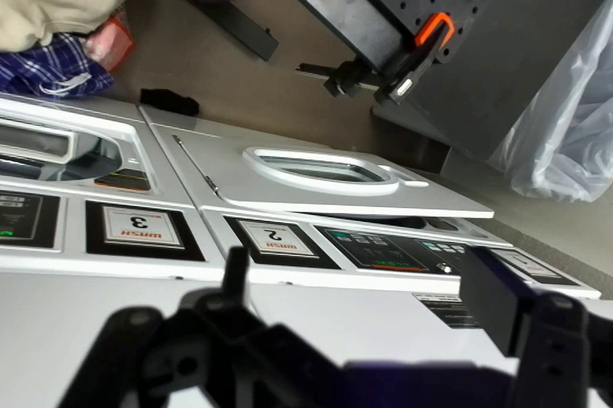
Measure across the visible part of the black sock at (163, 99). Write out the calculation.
Physical size ≈ 17.8 cm
Edges: (140, 94), (199, 107)
Size in pixels = sqrt((199 - 140)^2 + (107 - 94)^2) = 60 px
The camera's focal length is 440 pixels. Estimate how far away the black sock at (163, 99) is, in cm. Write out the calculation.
Distance = focal length * physical size / size in pixels = 440 * 17.8 / 60 = 130.5 cm
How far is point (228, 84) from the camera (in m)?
1.39
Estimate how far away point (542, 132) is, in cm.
94.8
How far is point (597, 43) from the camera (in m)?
0.91
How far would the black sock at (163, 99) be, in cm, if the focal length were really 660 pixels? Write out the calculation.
Distance = focal length * physical size / size in pixels = 660 * 17.8 / 60 = 195.8 cm
